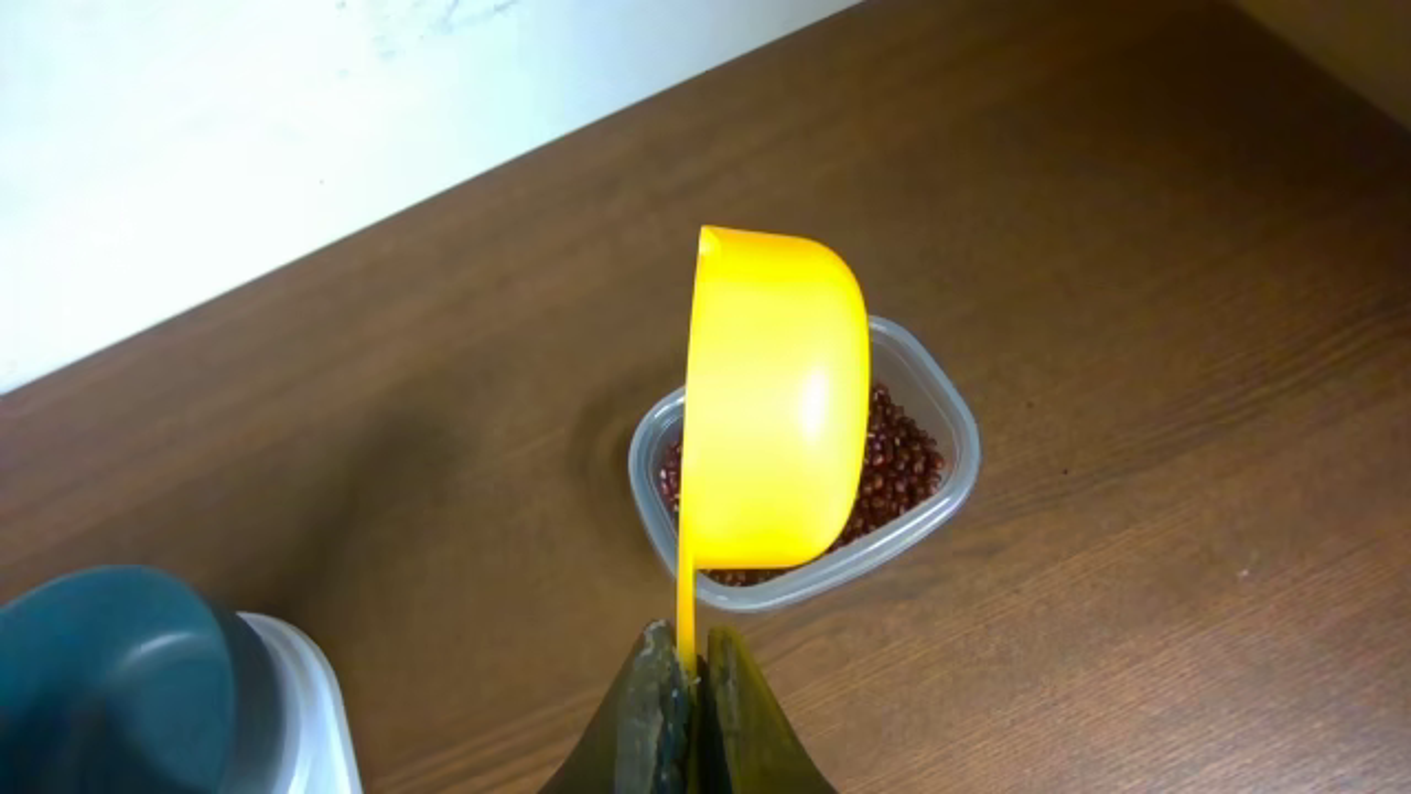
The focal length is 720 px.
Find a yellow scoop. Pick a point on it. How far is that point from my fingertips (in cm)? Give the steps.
Where the fingertips would meet: at (697, 658), depth ≈ 9.5 cm
Yellow scoop: at (777, 362), depth ≈ 9.9 cm
Ahead = object depth - fingertip depth = 9.9 - 9.5 = 0.4 cm
Right of the fingertips ≈ 1.1 cm
Down from the fingertips ≈ -3.9 cm
Total distance = √(ahead² + right² + down²) = √(0.4² + 1.1² + (-3.9)²) = 4.1 cm
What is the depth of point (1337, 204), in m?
0.439
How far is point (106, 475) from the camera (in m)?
0.492
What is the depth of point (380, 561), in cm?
43.2
